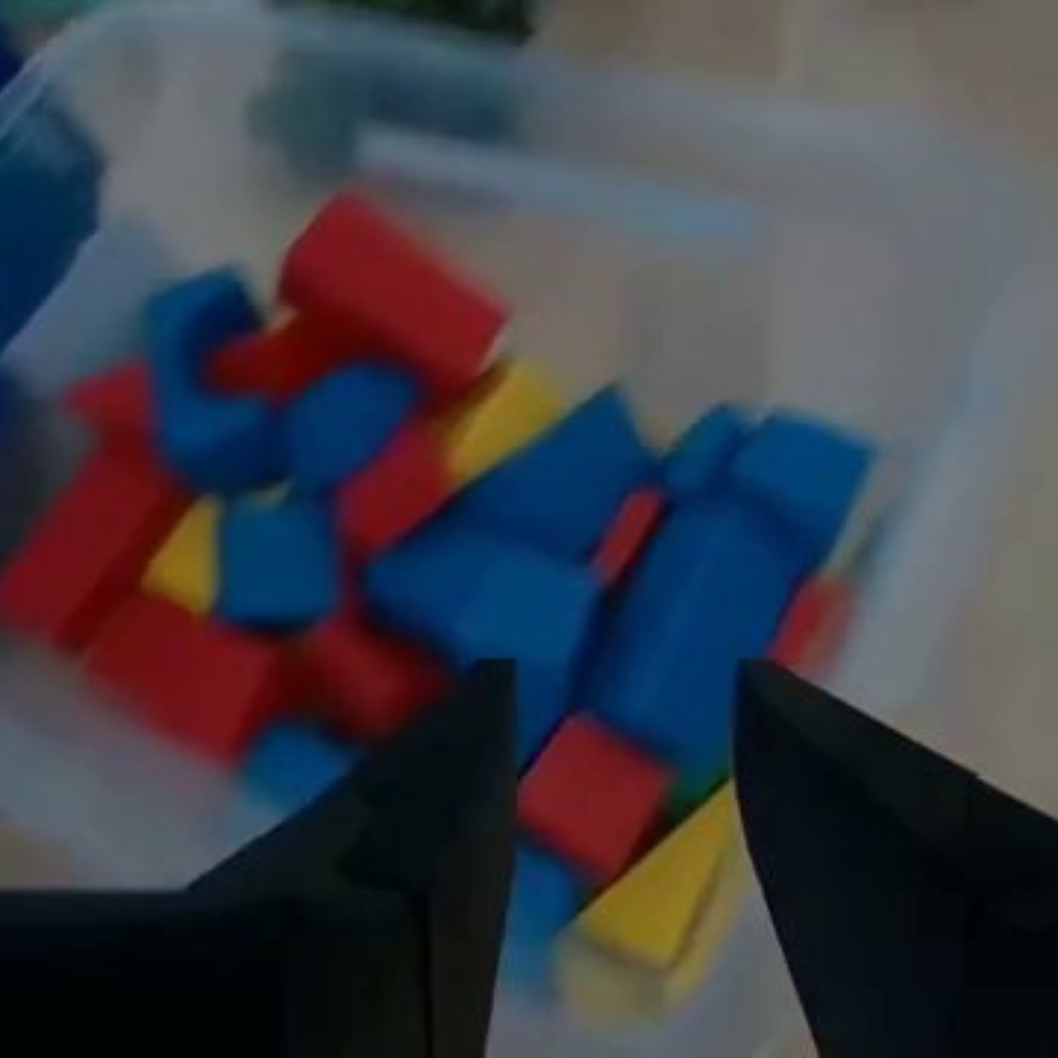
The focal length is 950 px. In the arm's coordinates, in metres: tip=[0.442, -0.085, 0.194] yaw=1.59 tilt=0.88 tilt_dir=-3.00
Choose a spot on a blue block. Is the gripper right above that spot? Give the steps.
Blue block: at (797, 468)
Spot straight below the gripper: (679, 903)
Gap right in the picture ≈ 0.040 m
Gap up in the picture ≈ 0.101 m
Picture right, in the arm's axes = (cos(yaw), sin(yaw)) = (cos(1.59), sin(1.59)) = (-0.019, 1.000)
Picture up, in the arm's axes = (-sin(yaw), cos(yaw)) = (-1.000, -0.019)
Move = gap right * picture right + gap up * picture up = 0.040 * (-0.019, 1.000) + 0.101 * (-1.000, -0.019) = (-0.102, 0.038) m
Goal = tip + move = (0.442, -0.085) + (-0.102, 0.038) = (0.340, -0.047) m
Distance to move = sqrt((-0.102)^2 + 0.038^2) = 0.109 m
Lined up (within 0.02 m)? 0.109 >= 0.02, so no
